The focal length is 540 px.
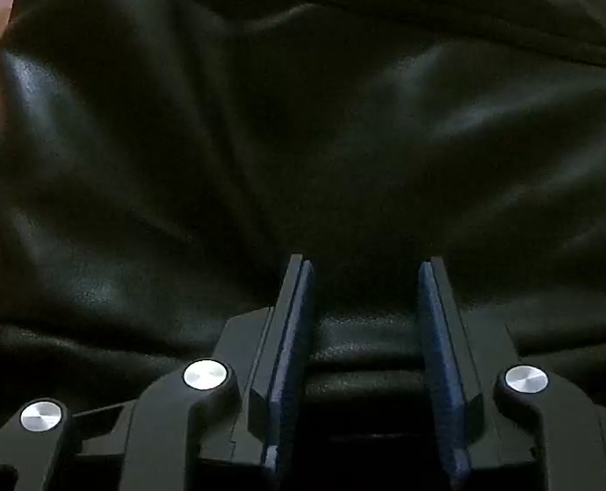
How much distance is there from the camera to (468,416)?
0.241ft

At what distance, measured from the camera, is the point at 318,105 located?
0.134m

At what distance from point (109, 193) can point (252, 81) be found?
0.047 metres

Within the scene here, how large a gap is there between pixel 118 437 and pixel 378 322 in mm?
62

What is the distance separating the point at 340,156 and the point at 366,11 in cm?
4.5

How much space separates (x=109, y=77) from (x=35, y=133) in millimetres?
24

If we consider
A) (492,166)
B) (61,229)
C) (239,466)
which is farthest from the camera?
(492,166)

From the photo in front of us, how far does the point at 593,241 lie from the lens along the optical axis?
123 mm

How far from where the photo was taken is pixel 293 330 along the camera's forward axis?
3.73 inches

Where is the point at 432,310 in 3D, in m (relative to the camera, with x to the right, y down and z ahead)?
(0.024, 0.012, 0.098)

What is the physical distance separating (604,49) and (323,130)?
0.324 feet

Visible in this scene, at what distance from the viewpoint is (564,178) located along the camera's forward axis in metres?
0.130

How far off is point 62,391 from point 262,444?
0.051 meters

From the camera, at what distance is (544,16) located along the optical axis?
0.146 m

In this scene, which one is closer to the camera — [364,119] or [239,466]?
[239,466]

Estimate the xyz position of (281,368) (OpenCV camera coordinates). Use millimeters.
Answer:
(-4, 20, 87)

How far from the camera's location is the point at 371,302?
0.392 feet

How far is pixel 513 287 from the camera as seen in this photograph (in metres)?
0.120

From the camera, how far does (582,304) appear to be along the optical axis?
0.116m

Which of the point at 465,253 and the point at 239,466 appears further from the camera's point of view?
the point at 465,253

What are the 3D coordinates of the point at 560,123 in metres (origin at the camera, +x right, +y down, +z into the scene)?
(0.071, -0.032, 0.135)

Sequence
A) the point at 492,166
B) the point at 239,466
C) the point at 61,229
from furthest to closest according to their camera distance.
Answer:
the point at 492,166
the point at 61,229
the point at 239,466

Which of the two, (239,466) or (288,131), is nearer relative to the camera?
(239,466)
